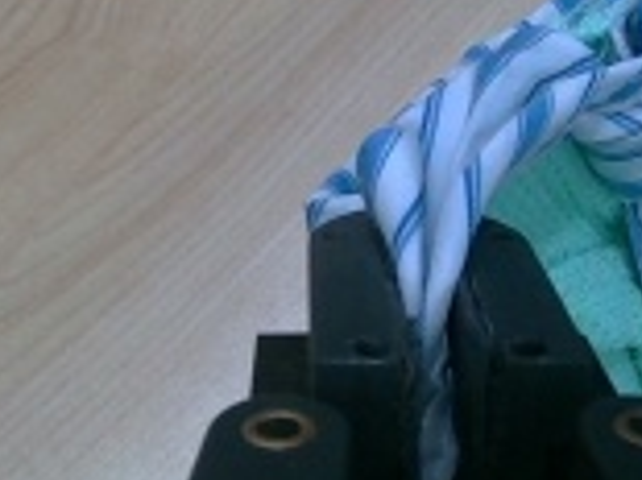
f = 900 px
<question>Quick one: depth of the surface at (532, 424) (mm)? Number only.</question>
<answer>75</answer>
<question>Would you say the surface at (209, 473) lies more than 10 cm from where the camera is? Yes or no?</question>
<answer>no</answer>
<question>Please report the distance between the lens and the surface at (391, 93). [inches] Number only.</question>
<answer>9.2</answer>
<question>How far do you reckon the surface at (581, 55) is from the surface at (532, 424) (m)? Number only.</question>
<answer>0.040</answer>
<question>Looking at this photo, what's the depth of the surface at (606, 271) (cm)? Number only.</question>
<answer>13.3</answer>
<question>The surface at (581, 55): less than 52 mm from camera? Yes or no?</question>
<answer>no</answer>
